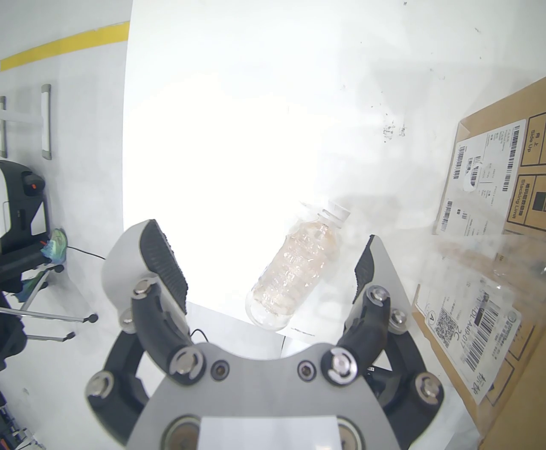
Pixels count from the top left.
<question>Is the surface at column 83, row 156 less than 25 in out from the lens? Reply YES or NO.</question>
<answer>NO</answer>
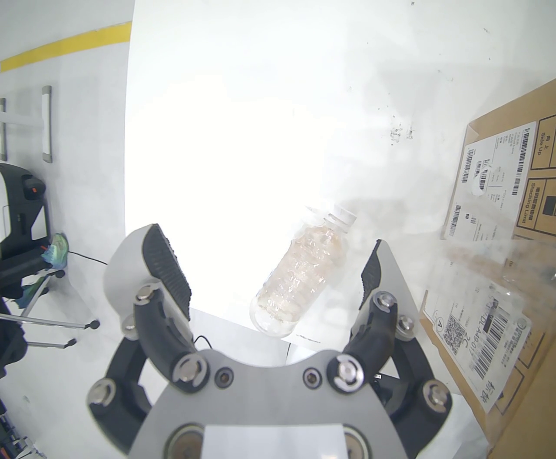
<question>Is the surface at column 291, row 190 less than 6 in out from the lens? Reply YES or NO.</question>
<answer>NO</answer>
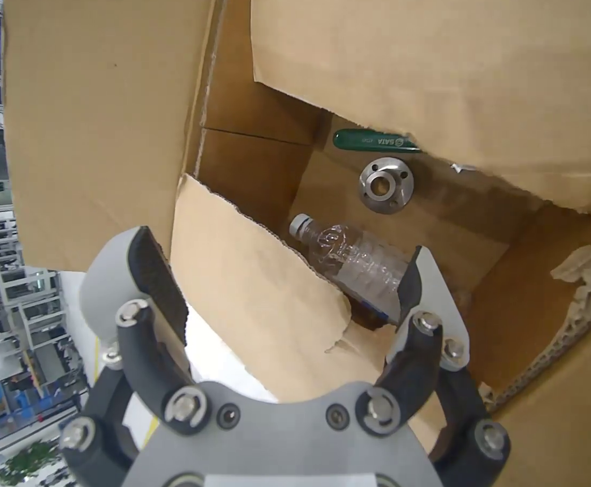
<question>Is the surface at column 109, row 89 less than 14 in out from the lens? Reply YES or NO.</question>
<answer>YES</answer>
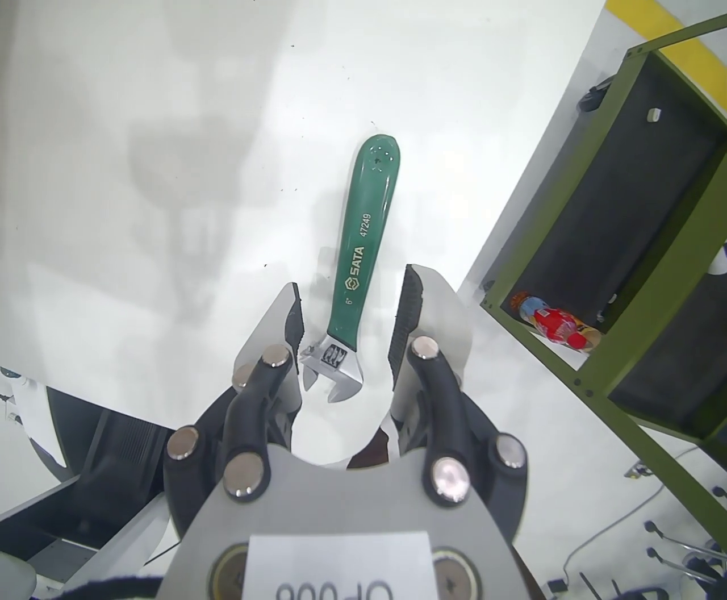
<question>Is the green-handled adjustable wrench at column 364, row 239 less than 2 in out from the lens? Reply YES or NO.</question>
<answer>NO</answer>
